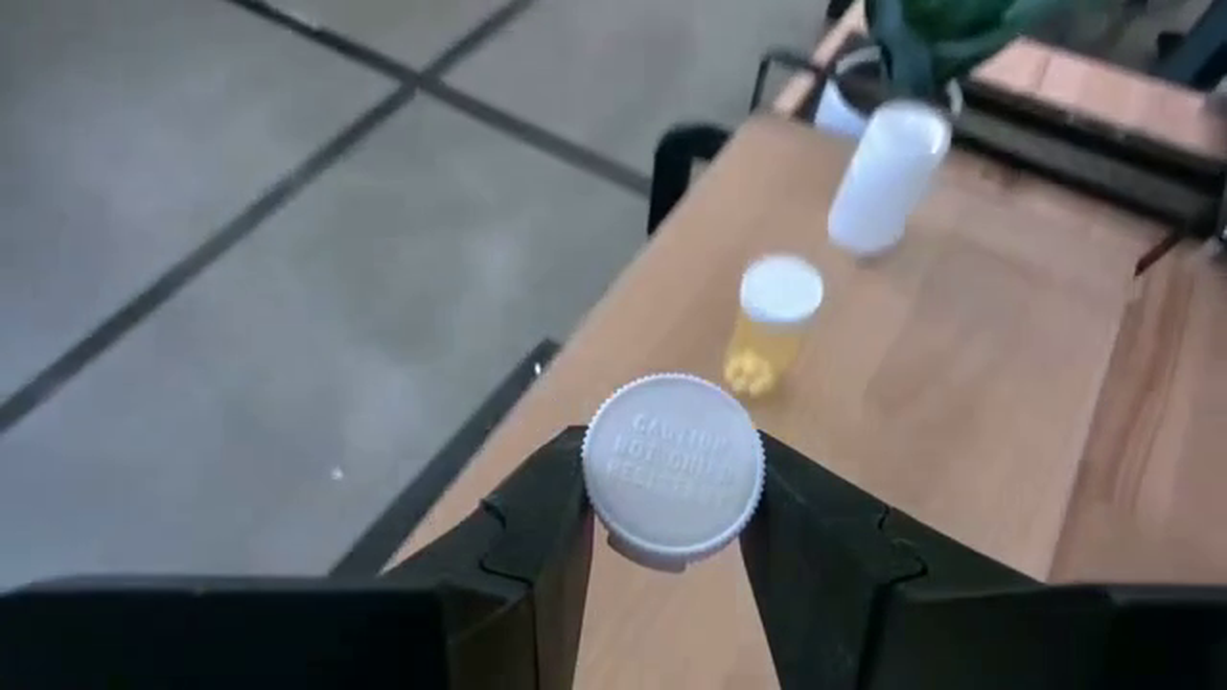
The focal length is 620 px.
Q1. The white cap — how wide is it in reality?
A1. 0.025 meters.

Q2. Quick one: depth of the shelf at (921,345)?
A2. 0.262 meters.

Q3. What distance separates the shelf from the white cap at (670,466)?
A3. 0.212 meters.

